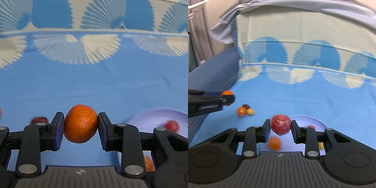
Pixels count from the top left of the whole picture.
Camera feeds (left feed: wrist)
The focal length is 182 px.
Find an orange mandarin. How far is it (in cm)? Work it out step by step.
Pixel: (80, 123)
Edges: (80, 143), (82, 104)
Size in pixels = √((82 - 80)² + (143 - 104)²) = 39 px
Physical size ≈ 3.4 cm
Depth = focal length × physical size / size in pixels = 182 × 3.4 / 39 = 15.9 cm
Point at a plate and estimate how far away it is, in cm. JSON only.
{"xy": [150, 116], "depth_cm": 34.0}
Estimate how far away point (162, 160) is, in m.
0.070
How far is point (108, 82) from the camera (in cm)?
44.4
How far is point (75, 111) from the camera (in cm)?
15.6
